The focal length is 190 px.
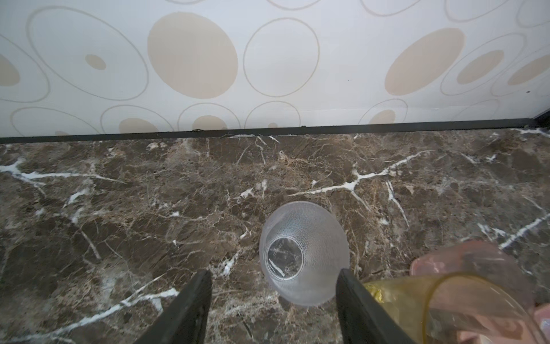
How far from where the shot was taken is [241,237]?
25.2cm

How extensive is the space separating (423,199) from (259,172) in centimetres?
26.5

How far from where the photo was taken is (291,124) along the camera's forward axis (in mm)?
360

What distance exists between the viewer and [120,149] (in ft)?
0.933

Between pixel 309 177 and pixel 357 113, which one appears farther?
pixel 357 113

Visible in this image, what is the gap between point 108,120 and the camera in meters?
0.296

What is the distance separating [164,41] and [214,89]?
0.252 ft

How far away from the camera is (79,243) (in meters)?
0.228

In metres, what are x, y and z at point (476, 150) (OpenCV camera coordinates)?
(0.389, -0.039, 0.368)

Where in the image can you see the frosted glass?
(304, 253)

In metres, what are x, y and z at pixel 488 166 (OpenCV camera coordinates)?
(0.398, -0.009, 0.355)

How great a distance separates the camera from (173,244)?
0.239 meters

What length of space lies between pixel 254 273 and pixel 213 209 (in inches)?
3.68

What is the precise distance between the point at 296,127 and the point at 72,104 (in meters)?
0.334

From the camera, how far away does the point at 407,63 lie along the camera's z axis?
292 mm

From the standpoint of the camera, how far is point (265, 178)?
29.2 cm

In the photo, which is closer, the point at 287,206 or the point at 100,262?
the point at 287,206

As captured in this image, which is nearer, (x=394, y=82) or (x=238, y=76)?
(x=238, y=76)
